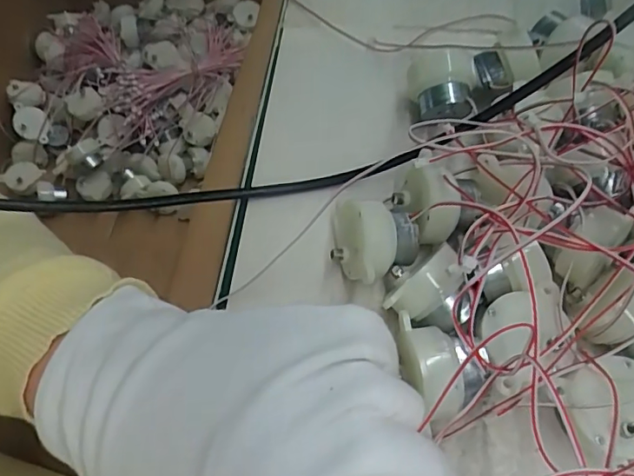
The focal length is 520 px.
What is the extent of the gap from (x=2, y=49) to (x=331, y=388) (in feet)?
1.957

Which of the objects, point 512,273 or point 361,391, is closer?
point 361,391

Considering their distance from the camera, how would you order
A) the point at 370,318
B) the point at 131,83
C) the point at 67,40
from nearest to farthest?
1. the point at 370,318
2. the point at 131,83
3. the point at 67,40

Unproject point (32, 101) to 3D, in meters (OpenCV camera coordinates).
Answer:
(-0.284, -0.136, 0.522)

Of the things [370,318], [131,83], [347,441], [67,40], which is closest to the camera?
[347,441]

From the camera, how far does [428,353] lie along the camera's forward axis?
0.186 m

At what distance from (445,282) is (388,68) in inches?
6.17

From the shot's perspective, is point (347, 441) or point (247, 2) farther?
point (247, 2)

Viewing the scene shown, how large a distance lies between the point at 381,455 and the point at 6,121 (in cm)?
53.7

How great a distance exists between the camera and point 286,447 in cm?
13.6

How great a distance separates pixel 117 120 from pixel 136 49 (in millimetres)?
98

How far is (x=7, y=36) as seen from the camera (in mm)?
555

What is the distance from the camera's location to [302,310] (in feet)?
0.578

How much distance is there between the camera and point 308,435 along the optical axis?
139 mm

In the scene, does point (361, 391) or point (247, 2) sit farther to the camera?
point (247, 2)

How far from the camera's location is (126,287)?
0.667ft

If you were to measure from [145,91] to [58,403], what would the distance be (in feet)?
1.302

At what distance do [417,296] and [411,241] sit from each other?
0.094 feet

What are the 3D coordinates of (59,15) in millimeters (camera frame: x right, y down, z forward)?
(-274, -237, 557)

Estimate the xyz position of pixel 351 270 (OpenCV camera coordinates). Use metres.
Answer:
(0.014, 0.013, 0.215)

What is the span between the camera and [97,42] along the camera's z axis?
21.48 inches

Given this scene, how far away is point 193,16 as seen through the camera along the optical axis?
57.5 cm

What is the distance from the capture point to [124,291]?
20.1cm
